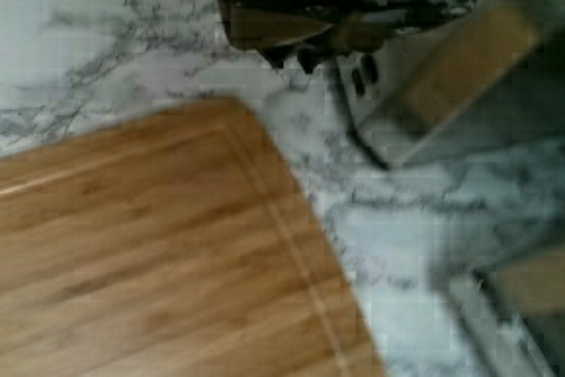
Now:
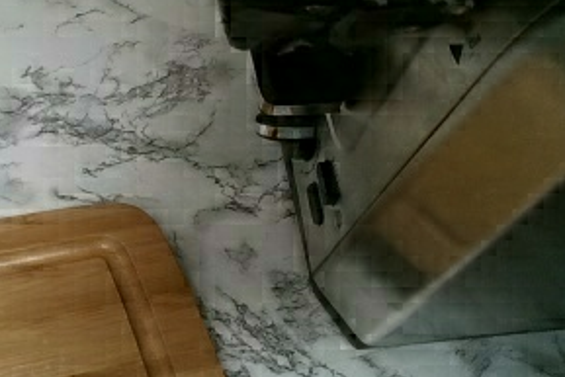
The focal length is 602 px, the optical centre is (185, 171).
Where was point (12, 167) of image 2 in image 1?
[135, 77]
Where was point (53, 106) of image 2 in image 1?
[151, 27]
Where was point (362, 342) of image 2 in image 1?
[389, 167]
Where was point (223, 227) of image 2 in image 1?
[286, 104]
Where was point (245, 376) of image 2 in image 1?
[315, 198]
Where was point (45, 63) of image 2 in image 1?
out of view
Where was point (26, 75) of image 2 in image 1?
[126, 4]
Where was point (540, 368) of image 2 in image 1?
[497, 172]
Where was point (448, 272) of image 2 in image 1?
[448, 121]
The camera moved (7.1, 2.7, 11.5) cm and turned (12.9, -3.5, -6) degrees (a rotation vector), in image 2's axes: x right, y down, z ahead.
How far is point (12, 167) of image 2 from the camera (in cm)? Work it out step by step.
In image 1: (135, 77)
Lens distortion: small
With the camera's turn undone = (135, 77) rotated by (-12.9, 3.5, 6) degrees = (175, 211)
Shift in x = 175 - 12 = 163 px
Pixels from centre = 175 - 185 = -10 px
Depth = (focal length * move right - pixels from centre * move ahead) / shift = (602 * 7.1 - (-10) * 11.5) / 163 = (4274.2 - (-115)) / 163 = 4389.2 / 163 = 26.9 cm
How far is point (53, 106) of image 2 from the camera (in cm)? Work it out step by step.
In image 1: (151, 27)
Lens distortion: small
With the camera's turn undone = (151, 27) rotated by (-12.9, 3.5, 6) degrees = (196, 164)
Shift in x = 196 - 53 = 143 px
Pixels from centre = 196 - 185 = 11 px
Depth = (focal length * move right - pixels from centre * move ahead) / shift = (602 * 7.1 - 11 * 11.5) / 143 = (4274.2 - 126.5) / 143 = 4147.7 / 143 = 29.0 cm
